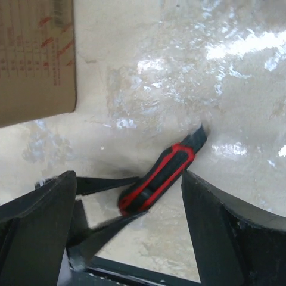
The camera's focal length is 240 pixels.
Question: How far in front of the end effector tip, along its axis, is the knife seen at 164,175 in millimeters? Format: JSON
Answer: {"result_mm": 64}

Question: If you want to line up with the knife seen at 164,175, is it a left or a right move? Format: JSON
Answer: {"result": "right"}

